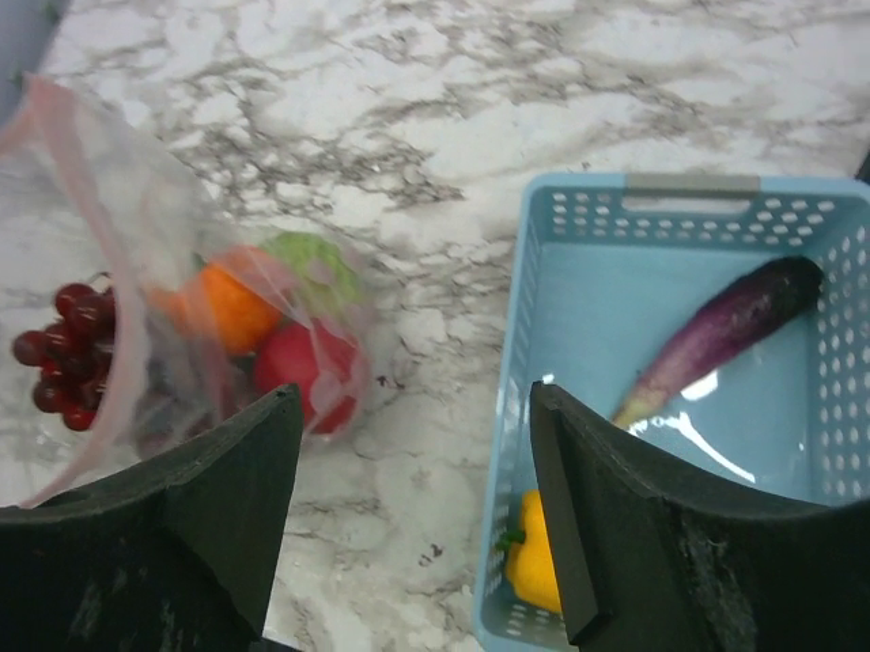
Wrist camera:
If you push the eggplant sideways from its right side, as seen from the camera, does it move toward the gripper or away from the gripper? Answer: Toward the gripper.
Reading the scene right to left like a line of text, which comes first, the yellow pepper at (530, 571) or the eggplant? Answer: The eggplant.
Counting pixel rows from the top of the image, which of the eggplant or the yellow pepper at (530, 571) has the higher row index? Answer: The yellow pepper.
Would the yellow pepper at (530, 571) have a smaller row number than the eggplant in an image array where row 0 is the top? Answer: No.
